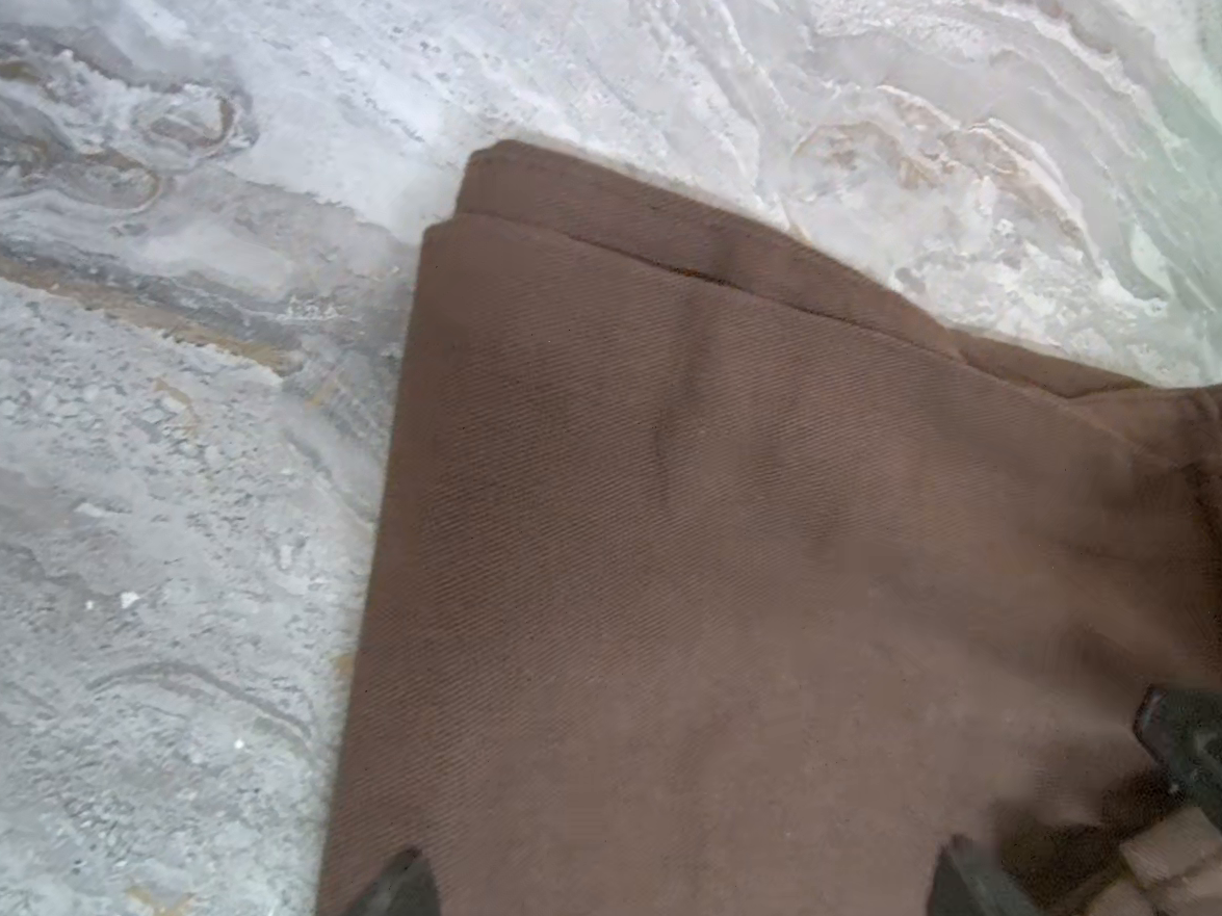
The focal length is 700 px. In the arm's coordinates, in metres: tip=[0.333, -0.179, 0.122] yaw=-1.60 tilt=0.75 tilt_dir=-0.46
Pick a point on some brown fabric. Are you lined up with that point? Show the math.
Brown fabric: at (802, 558)
Going straight down, the gripper lands at: (539, 767)
Error right in the image ≈ 0.078 m
Error up in the image ≈ 0.053 m
Image right, in the arm's axes = (cos(yaw), sin(yaw)) = (cos(-1.60), sin(-1.60)) = (-0.029, -1.000)
Image up, in the arm's axes = (-sin(yaw), cos(yaw)) = (1.000, -0.029)
Move = error right × image right + error up × image up = 0.078 × (-0.029, -1.000) + 0.053 × (1.000, -0.029) = (0.051, -0.080) m
Goal = tip + move = (0.333, -0.179) + (0.051, -0.080) = (0.384, -0.259) m
Length of the move = √(0.051² + (-0.080)²) = 0.095 m
Lined up (within 0.02 m)? 0.095 ≥ 0.02, so no
